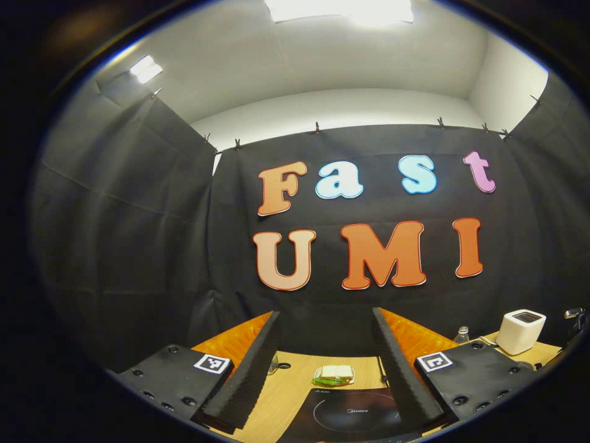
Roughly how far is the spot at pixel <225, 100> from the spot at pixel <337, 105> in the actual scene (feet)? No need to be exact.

Best guess: 5 ft.

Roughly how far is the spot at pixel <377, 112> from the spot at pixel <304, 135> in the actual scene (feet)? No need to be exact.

Best guess: 4 ft.

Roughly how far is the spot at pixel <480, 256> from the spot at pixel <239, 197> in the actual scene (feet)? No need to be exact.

Best guess: 4 ft.

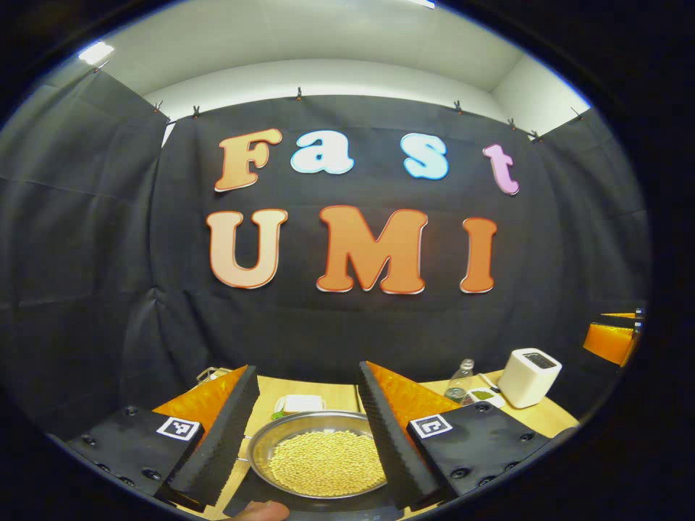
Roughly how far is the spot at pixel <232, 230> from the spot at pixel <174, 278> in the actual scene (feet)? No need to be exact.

Best guess: 1 ft.

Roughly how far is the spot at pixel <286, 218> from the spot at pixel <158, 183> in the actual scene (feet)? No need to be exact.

Best guess: 2 ft.

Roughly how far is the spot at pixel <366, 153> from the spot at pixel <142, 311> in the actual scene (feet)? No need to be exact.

Best guess: 3 ft.

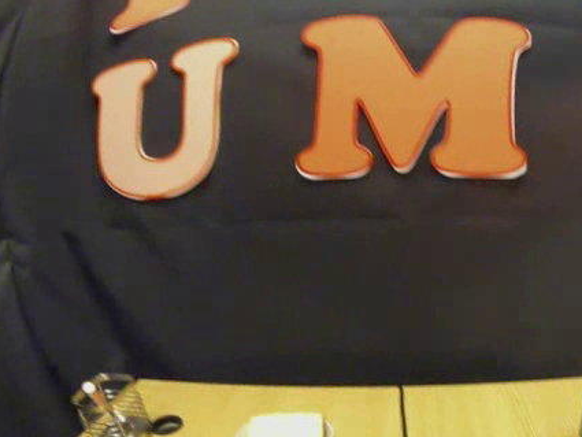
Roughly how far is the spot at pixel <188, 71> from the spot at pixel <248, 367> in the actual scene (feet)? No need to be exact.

Best guess: 2 ft.

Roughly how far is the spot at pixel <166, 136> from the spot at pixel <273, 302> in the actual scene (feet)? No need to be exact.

Best guess: 1 ft.

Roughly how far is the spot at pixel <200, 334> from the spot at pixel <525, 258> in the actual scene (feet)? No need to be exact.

Best guess: 2 ft.

